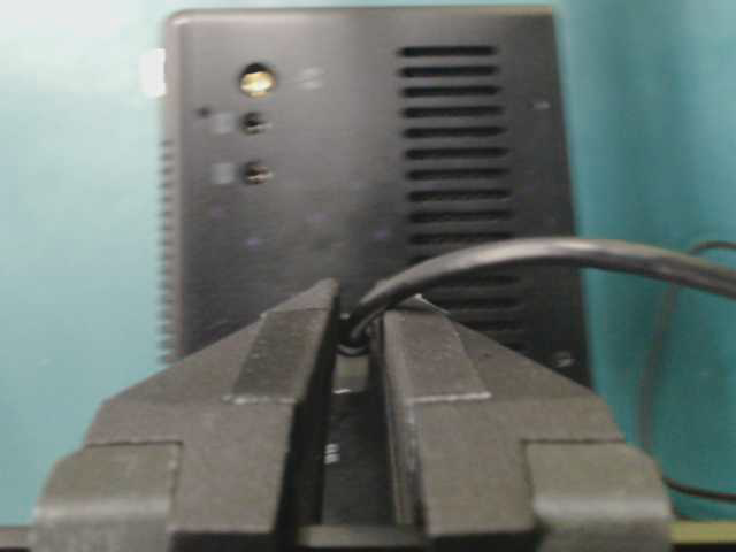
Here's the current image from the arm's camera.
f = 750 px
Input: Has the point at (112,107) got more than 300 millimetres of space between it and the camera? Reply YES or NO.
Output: YES.
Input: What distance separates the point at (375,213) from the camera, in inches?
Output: Around 8 inches.
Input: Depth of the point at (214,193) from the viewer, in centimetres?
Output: Around 21 centimetres.
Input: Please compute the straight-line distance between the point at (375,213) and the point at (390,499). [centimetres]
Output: Around 8 centimetres.
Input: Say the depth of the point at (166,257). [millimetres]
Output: Around 207 millimetres.
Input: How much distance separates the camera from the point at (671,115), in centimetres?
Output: Around 42 centimetres.
